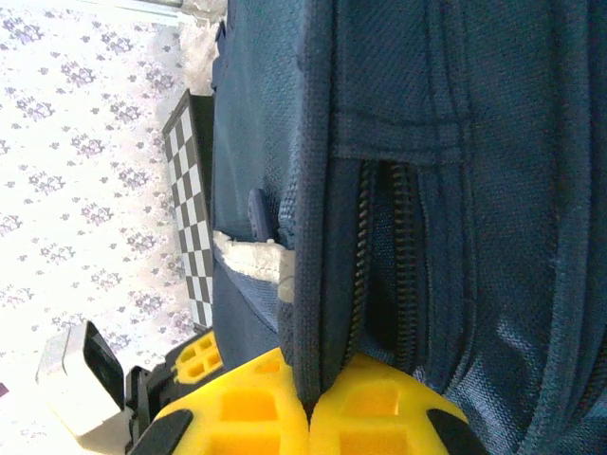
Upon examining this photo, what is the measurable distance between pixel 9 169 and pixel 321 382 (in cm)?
68.6

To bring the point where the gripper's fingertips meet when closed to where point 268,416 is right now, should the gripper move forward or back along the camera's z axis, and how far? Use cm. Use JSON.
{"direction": "back", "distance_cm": 2.6}

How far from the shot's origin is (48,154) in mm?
592

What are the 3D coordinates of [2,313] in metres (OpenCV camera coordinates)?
(-0.473, 0.134, 0.573)

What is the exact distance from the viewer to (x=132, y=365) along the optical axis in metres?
0.681

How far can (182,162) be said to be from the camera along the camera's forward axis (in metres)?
0.567

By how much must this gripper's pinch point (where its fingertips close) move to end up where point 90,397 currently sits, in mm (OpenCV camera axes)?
(-109, 50, 90)

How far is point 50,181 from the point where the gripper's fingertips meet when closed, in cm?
66.1

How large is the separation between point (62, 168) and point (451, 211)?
686mm

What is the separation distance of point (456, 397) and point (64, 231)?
682 mm

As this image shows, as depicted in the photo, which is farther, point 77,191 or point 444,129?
point 77,191

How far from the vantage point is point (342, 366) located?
7.5 centimetres

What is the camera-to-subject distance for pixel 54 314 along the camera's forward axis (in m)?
0.611

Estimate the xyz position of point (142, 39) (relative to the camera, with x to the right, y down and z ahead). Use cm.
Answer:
(-29.0, -33.5, 65.5)

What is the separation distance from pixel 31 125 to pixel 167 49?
264mm

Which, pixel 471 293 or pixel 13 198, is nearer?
pixel 471 293

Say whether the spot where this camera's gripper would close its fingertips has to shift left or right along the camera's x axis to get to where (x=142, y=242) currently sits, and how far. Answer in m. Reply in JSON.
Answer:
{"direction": "left", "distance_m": 0.300}

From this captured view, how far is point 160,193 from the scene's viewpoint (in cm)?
69.0

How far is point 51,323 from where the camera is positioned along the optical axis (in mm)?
610

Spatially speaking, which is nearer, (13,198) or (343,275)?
(343,275)

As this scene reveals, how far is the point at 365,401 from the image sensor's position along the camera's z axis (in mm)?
71

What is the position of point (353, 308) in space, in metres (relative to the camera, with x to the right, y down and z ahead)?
(0.009, 0.016, 0.073)

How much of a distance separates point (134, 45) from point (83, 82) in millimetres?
111

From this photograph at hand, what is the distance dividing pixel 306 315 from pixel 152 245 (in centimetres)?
68.4

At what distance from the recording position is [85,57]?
2.002 ft
